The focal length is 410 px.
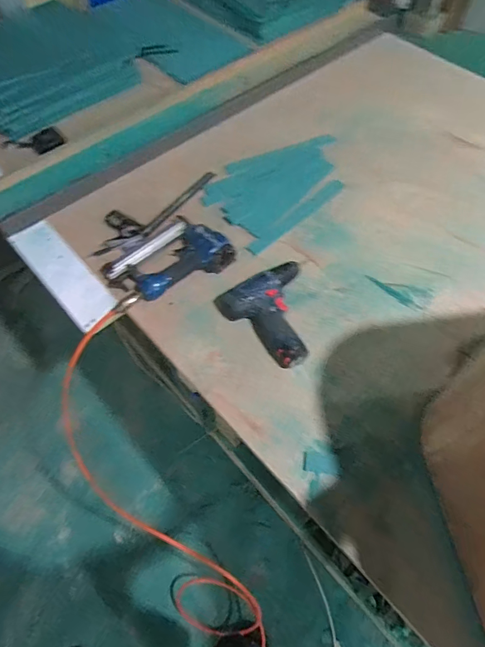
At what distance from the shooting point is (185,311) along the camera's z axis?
802 millimetres

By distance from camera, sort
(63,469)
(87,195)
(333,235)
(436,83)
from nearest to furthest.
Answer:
(333,235) → (87,195) → (436,83) → (63,469)

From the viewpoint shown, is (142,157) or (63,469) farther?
(63,469)

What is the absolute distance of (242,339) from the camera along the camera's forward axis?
77.0 cm

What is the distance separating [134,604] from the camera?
3.964 feet

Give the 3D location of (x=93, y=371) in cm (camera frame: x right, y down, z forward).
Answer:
(-54.0, 17.3, 147.3)

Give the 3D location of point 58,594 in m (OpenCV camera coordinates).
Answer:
(-0.546, 0.806, 1.208)

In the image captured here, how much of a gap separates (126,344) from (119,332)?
64 mm

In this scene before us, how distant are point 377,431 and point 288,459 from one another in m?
0.148

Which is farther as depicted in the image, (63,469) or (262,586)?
(63,469)

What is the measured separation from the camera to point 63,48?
3.778ft

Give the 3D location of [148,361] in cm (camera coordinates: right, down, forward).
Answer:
(-34.6, 14.0, 150.8)

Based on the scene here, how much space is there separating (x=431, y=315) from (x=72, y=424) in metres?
1.271

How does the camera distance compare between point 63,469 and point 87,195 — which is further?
point 63,469

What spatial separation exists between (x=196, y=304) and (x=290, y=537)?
36.26 inches

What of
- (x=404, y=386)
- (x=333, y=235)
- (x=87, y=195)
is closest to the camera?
(x=404, y=386)

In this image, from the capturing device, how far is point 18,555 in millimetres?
1308

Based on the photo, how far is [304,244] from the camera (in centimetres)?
84.2

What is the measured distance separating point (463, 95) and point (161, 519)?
5.074ft

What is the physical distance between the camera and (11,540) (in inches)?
51.96

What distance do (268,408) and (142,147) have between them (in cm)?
71.2

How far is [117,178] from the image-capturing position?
981 millimetres

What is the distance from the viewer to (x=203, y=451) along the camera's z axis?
4.506 feet
